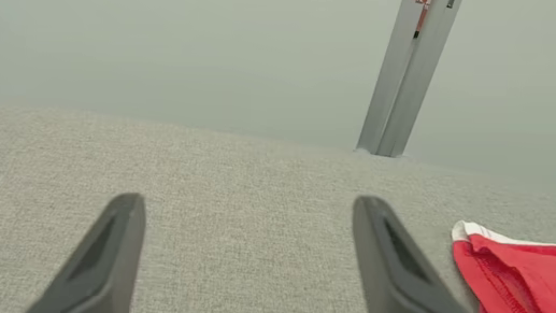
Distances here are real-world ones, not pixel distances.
direct distance the point at (326, 14)–the point at (280, 23) - 6.3cm
distance camera to the point at (114, 17) - 71.9cm
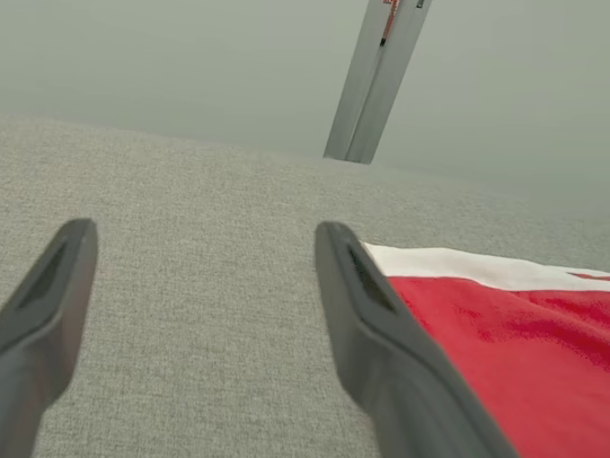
direct distance the point at (124, 33)–the point at (403, 394) - 71.9cm
distance camera to the point at (403, 394) - 7.7cm
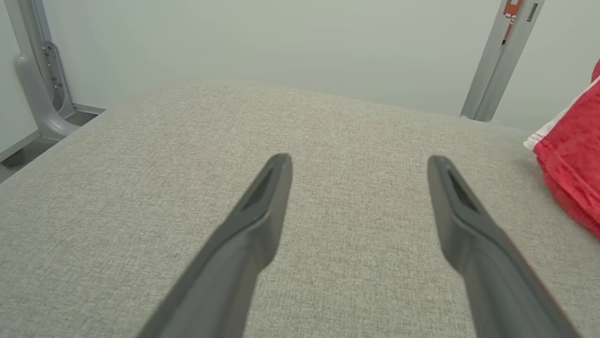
direct distance the point at (420, 304)–the point at (253, 152) - 19.4cm
distance camera to the point at (424, 210) - 27.5cm
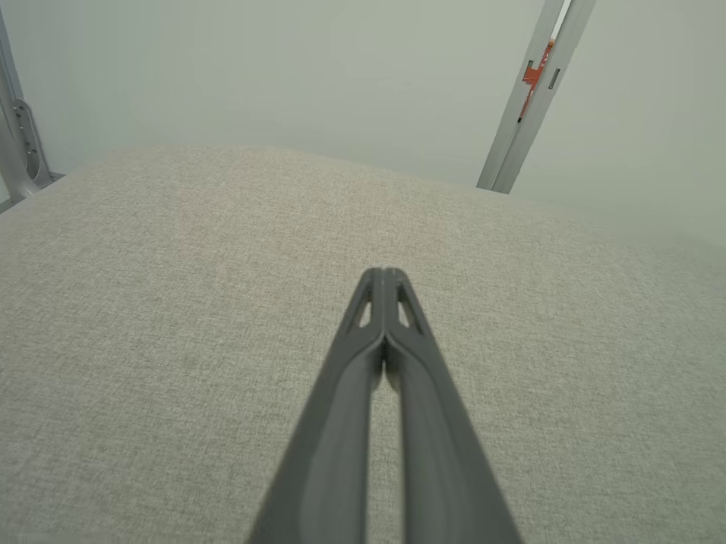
direct distance the point at (440, 128)–the point at (336, 316) - 59.1cm
distance camera to the point at (557, 37) - 60.5cm
